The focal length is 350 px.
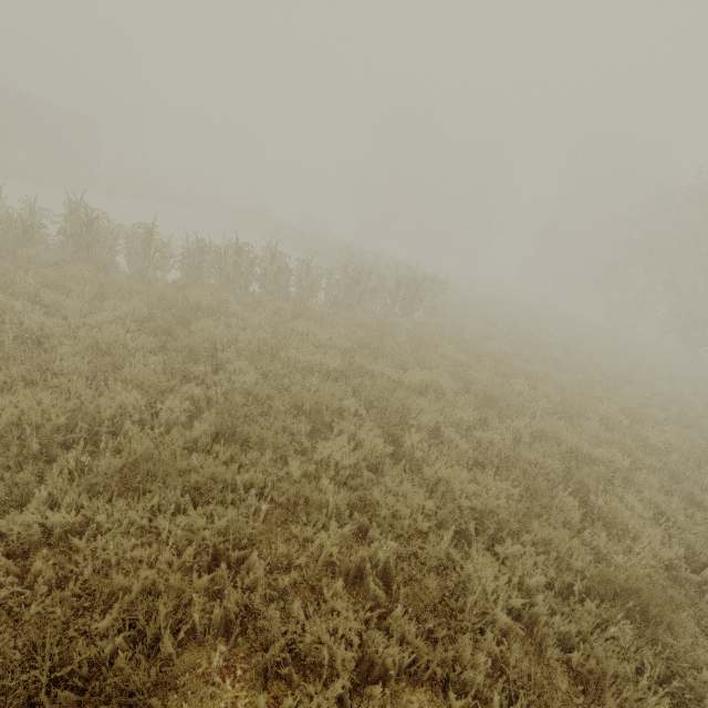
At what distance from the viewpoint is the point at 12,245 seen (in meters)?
8.62

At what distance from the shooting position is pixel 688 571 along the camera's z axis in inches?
169

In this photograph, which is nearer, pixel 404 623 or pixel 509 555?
pixel 404 623

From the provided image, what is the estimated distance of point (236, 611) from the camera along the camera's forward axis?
2.55 metres

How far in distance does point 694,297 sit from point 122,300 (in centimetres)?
2849

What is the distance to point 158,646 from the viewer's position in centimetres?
250

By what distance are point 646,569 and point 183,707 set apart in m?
4.82

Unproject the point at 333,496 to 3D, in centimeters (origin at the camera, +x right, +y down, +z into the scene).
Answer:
(-23, 158, 393)

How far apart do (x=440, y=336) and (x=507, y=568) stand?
9317 mm

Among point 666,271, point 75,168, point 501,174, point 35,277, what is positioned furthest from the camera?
point 501,174

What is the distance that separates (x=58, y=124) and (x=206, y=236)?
632 inches

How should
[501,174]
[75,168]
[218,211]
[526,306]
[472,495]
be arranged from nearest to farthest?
[472,495], [526,306], [75,168], [218,211], [501,174]

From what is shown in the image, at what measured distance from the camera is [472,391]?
780 centimetres

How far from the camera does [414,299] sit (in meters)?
14.2

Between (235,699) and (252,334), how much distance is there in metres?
6.27

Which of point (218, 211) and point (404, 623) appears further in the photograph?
point (218, 211)

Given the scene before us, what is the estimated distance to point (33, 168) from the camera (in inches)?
947

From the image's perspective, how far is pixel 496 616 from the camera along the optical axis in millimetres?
2834

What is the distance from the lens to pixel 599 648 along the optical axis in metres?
2.79

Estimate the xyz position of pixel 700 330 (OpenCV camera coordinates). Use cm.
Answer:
(1970, -135, 2011)

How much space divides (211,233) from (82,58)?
32.4m

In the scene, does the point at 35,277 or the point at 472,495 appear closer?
the point at 472,495
